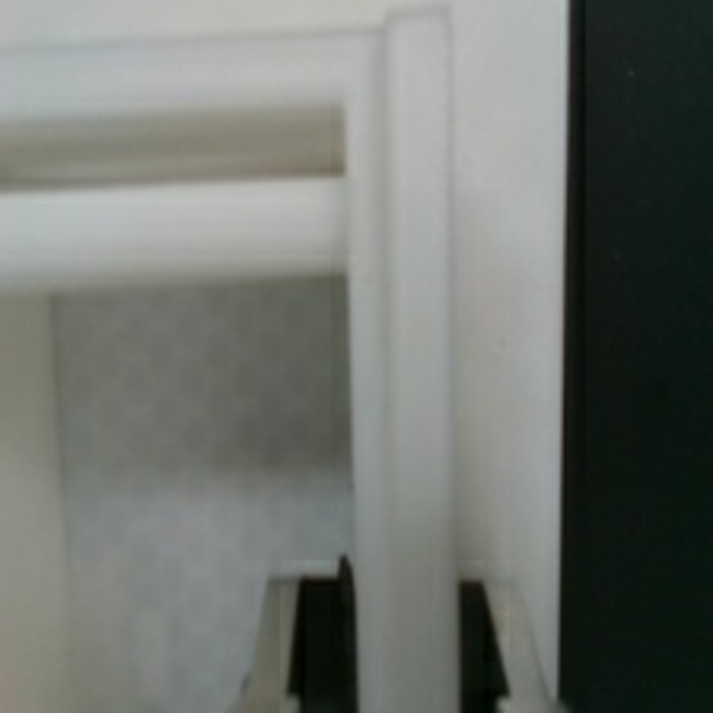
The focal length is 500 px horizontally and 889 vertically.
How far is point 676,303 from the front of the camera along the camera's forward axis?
0.114 m

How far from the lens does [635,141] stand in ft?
0.371

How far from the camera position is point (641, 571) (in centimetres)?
12.1

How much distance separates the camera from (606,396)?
118 millimetres

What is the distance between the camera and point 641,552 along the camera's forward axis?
4.73 inches

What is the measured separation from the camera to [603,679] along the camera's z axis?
0.407 feet

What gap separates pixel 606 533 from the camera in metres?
0.121
